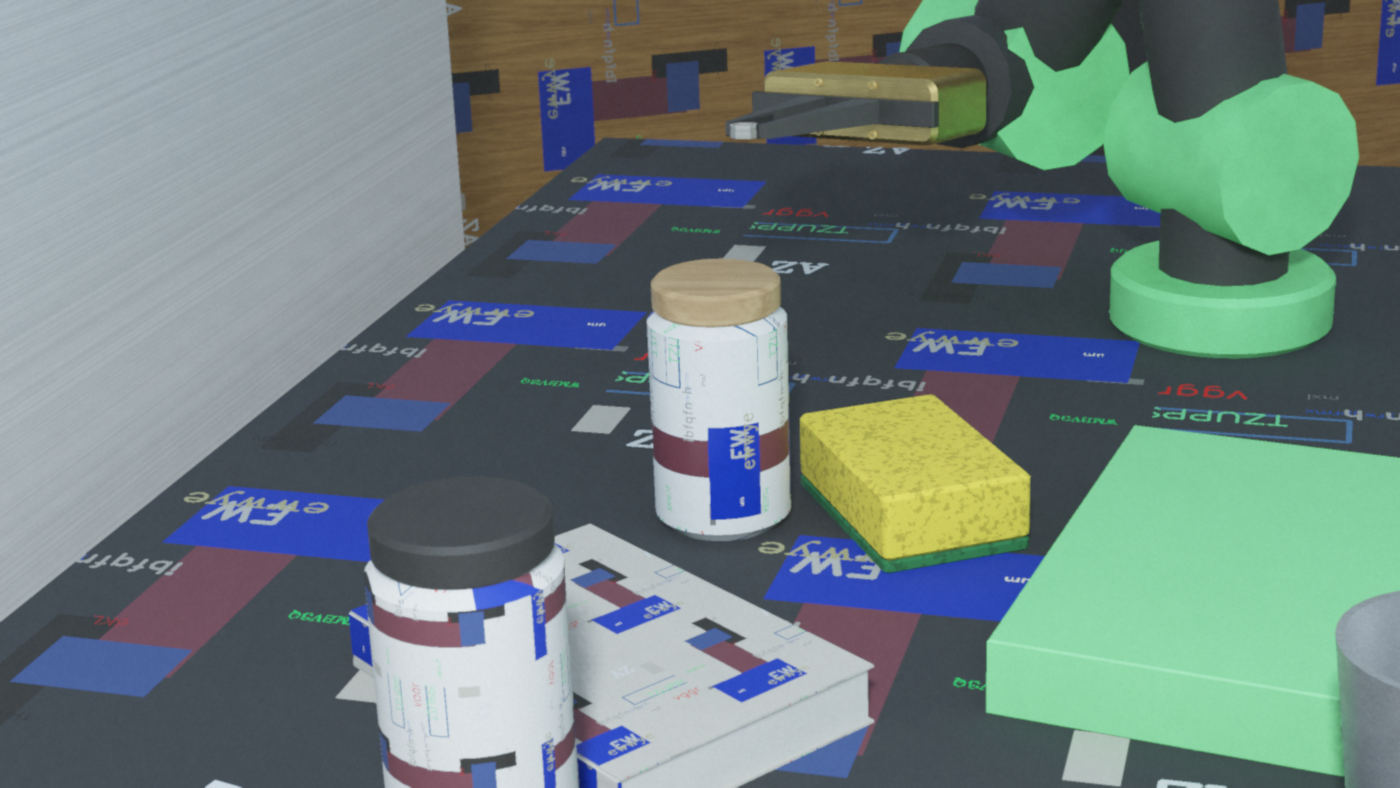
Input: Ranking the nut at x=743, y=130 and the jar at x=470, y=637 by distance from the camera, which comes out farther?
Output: the nut
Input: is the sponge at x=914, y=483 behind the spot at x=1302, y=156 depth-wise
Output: no
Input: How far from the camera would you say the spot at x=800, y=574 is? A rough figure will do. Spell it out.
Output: one hundred centimetres
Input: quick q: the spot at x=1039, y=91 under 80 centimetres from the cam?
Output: no
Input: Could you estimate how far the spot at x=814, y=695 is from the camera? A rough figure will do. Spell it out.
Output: eighty-five centimetres
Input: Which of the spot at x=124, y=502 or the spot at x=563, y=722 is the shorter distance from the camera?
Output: the spot at x=563, y=722
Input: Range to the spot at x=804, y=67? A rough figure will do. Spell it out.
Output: one hundred twenty-three centimetres
